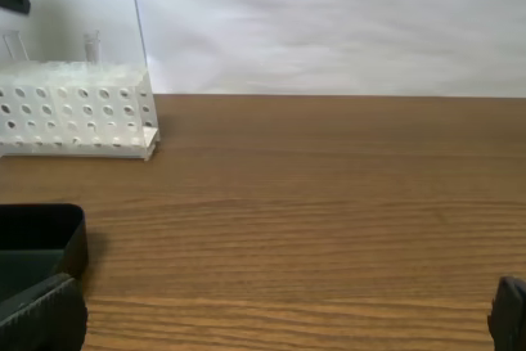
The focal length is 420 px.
**If the hand keeps moving straight where it points, how far until the fingertips are level with the rack at (x=70, y=111)? Give it in centimetres. A rough figure will do. Return JSON.**
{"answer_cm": 35}

**The rack at (x=70, y=111) is on the left or the right of the end effector? Return JSON.**
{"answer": "left"}

